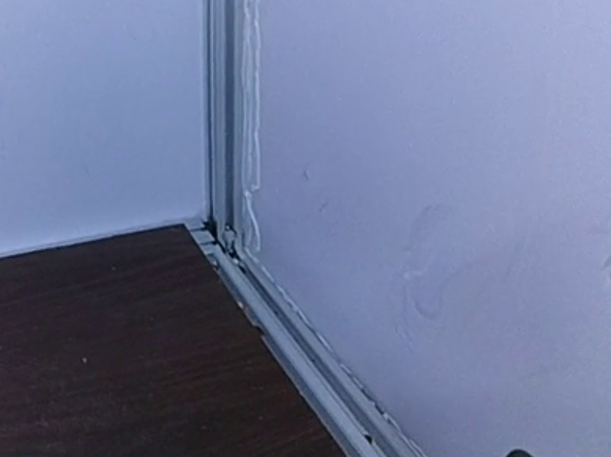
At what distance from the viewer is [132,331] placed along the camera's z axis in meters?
0.364

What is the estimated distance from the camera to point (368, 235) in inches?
13.95

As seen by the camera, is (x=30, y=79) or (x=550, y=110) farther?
(x=30, y=79)

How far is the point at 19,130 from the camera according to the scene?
1.383 ft

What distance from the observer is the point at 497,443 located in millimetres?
263

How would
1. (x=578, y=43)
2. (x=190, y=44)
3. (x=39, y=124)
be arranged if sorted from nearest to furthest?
1. (x=578, y=43)
2. (x=39, y=124)
3. (x=190, y=44)

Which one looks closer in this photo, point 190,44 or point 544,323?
point 544,323

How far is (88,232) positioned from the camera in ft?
1.633

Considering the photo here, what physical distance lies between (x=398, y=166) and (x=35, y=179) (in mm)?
335

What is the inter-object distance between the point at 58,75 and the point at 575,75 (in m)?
0.405

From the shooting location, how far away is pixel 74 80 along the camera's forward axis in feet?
1.404

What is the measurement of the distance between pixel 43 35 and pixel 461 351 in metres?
0.406

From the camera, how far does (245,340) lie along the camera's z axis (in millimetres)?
368

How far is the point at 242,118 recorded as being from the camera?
0.494 metres

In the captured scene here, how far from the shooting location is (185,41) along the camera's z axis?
46.3cm

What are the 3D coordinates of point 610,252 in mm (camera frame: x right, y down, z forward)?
(123, 11, 192)

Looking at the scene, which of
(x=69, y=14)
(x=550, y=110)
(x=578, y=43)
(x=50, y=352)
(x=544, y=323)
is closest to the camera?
(x=578, y=43)

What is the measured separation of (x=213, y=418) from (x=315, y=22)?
0.277 m

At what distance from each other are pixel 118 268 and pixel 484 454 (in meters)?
0.321

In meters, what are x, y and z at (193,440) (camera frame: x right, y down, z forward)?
(-0.062, 0.122, 0.284)

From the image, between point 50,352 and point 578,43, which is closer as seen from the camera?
point 578,43

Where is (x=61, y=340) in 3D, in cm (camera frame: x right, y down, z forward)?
(-17.2, 8.1, 34.6)

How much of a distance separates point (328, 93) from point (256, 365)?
0.639 feet
